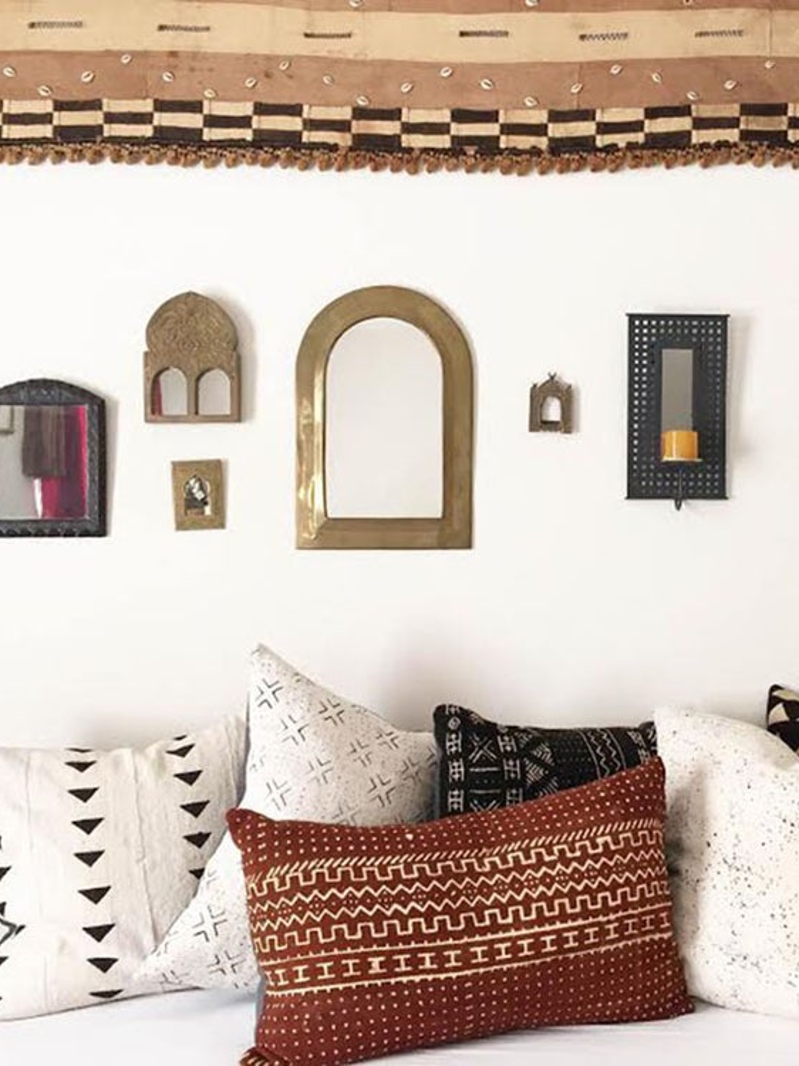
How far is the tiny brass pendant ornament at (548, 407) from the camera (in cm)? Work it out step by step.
Edge pixels: (551, 374), (551, 433)
Real size ≈ 11.1 cm
Size in pixels = 433 − 374 = 59 px
Focal length ≈ 1400 px
Distance from the camera = focal length × real size ÷ size in pixels = 1400 × 11.1 ÷ 59 = 263.4 cm
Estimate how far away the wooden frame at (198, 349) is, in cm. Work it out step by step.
Edge pixels: (192, 291), (192, 423)
Real size ≈ 24.5 cm
Size in pixels = 423 − 291 = 132 px
Distance from the camera = focal length × real size ÷ size in pixels = 1400 × 24.5 ÷ 132 = 259.8 cm
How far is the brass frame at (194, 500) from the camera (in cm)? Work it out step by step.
Edge pixels: (198, 459), (198, 531)
Real size ≈ 13.3 cm
Size in pixels = 531 − 459 = 72 px
Distance from the camera = focal length × real size ÷ size in pixels = 1400 × 13.3 ÷ 72 = 258.6 cm
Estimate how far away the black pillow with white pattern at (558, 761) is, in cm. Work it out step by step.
Edge pixels: (438, 761), (656, 745)
Real size ≈ 36.1 cm
Size in pixels = √((656 − 438)² + (761 − 745)²) = 219 px
Distance from the camera = focal length × real size ÷ size in pixels = 1400 × 36.1 ÷ 219 = 230.8 cm
